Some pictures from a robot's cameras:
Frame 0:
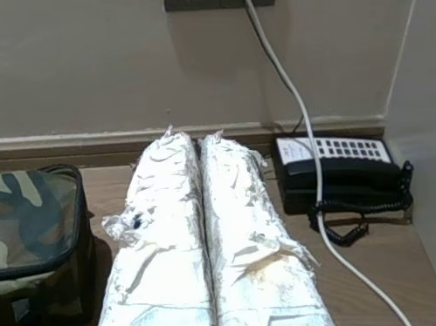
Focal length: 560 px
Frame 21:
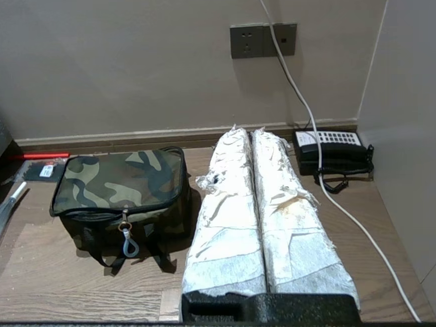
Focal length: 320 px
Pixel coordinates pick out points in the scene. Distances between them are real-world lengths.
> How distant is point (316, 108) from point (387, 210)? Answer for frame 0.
approx. 23.0 centimetres
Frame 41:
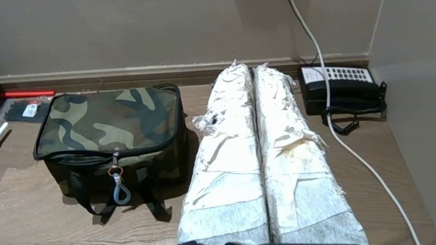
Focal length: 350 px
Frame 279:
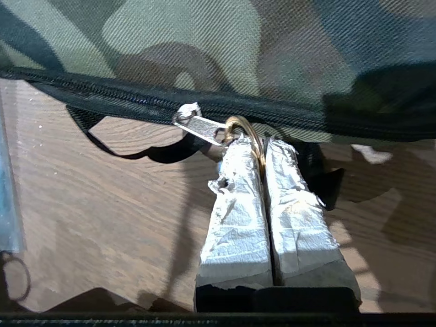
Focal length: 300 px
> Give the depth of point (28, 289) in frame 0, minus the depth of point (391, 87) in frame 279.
60.7 centimetres
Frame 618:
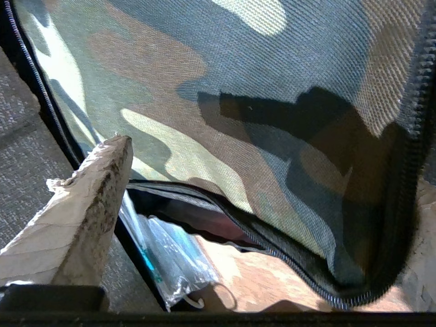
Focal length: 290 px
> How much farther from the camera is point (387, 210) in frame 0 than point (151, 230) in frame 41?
18.0 centimetres
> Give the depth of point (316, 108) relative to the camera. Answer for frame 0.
approx. 108.7 centimetres
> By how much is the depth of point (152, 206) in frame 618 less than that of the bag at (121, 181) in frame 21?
50.2 centimetres
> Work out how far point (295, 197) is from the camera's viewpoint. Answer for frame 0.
approx. 99.6 centimetres
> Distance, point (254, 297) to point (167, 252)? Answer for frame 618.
approx. 21.4 centimetres
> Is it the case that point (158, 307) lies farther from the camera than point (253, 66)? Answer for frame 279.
yes
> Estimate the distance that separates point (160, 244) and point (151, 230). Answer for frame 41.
approx. 4.3 centimetres
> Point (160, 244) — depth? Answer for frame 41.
approx. 78.7 centimetres
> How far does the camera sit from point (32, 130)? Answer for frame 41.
approx. 104.0 centimetres
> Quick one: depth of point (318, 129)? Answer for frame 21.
approx. 106.9 centimetres
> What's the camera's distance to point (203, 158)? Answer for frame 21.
approx. 108.2 centimetres
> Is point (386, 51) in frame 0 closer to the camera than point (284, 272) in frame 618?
no
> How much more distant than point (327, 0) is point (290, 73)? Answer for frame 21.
approx. 14.2 centimetres
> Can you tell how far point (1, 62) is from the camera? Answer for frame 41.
approx. 106.7 centimetres
